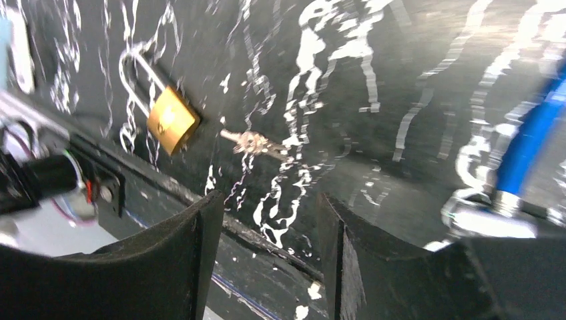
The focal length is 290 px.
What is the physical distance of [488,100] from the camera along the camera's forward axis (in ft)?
0.57

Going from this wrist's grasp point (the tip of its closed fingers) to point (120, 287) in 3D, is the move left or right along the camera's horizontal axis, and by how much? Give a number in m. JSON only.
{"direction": "left", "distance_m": 0.022}

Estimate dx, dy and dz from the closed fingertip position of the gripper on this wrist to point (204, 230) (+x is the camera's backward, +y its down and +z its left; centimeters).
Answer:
(4.2, 0.7, 2.1)

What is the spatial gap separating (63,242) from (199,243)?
582 mm

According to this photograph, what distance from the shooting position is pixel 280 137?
25.1 centimetres

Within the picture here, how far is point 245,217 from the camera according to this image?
11.69 inches

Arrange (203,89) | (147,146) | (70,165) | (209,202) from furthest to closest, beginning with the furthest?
1. (70,165)
2. (147,146)
3. (203,89)
4. (209,202)

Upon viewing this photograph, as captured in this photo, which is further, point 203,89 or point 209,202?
point 203,89

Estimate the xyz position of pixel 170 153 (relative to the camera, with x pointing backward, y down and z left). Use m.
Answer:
(-0.303, -0.010, 0.118)

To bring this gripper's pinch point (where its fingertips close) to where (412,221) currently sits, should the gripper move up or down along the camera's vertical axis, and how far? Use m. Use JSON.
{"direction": "down", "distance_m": 0.026}

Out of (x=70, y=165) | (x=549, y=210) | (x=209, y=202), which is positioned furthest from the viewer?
(x=70, y=165)

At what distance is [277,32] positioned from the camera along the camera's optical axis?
0.23 meters

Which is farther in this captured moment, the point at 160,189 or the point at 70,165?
the point at 70,165

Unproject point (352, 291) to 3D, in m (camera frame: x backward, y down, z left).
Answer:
(-0.073, 0.032, -0.017)

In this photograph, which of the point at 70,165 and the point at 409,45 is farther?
the point at 70,165

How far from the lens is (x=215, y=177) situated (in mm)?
302

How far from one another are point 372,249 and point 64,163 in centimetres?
45.9

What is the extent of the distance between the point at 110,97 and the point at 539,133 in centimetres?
40.4

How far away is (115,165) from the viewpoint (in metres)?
0.39

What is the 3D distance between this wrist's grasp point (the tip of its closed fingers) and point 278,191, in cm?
11.9

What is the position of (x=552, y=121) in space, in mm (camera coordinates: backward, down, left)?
(-155, -22, -146)

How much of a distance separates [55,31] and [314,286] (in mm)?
438

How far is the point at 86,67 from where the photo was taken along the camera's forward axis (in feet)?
1.16

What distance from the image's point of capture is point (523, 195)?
7.04 inches

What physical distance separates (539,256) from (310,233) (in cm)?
23.8

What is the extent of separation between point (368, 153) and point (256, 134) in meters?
0.10

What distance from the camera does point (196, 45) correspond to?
26.7cm
